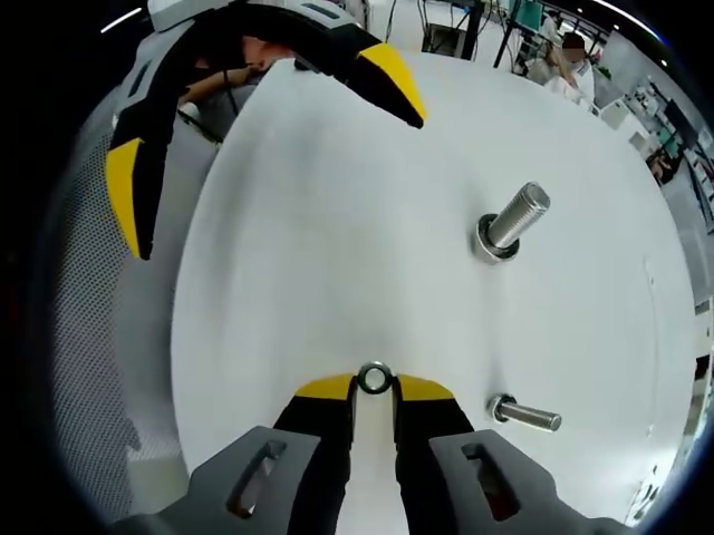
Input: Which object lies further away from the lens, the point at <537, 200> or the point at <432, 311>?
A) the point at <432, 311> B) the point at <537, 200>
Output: A) the point at <432, 311>
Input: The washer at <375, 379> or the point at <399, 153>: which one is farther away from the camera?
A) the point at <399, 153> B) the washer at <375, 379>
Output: A) the point at <399, 153>
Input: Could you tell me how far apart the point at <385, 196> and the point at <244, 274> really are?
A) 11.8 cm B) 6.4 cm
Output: A) 11.8 cm
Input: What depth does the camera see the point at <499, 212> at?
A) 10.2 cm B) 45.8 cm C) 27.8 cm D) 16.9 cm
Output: D) 16.9 cm
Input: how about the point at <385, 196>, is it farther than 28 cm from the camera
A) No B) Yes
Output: A) No
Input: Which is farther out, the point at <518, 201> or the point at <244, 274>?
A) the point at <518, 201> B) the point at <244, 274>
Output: B) the point at <244, 274>
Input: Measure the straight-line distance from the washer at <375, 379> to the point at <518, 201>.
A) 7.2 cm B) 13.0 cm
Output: B) 13.0 cm
